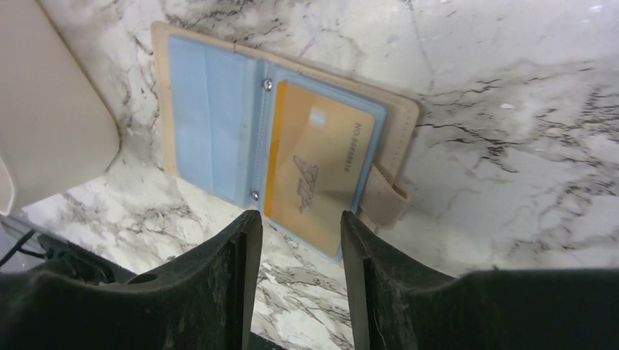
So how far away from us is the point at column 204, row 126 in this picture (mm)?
196 mm
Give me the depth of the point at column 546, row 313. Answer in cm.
3.0 cm
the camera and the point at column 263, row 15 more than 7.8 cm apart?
Yes
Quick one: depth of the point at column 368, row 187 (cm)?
15.6 cm
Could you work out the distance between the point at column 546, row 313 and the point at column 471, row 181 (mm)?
117 mm
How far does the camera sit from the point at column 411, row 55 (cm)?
13.0 cm
